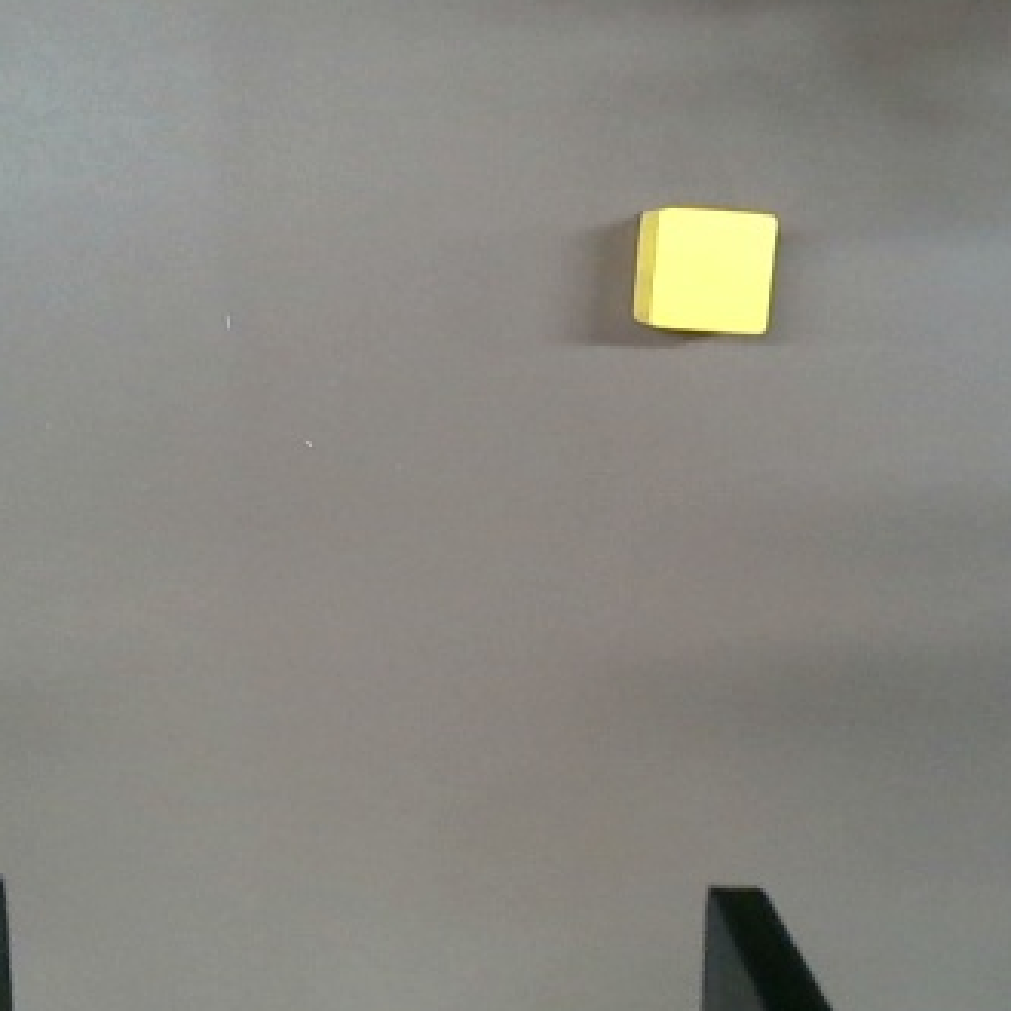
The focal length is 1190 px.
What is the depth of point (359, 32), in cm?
52.3
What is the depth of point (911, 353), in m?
0.548
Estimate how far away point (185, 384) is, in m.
0.553
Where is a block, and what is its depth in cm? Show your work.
Position in the image: (706, 274)
Edge pixels: (699, 336), (709, 211)
Span in pixels = √((709 - 699)² + (336 - 211)²) = 125 px
Actual span ≈ 5.2 cm
Depth = focal length · actual span / span in pixels = 1190 · 5.2 / 125 = 49.5 cm
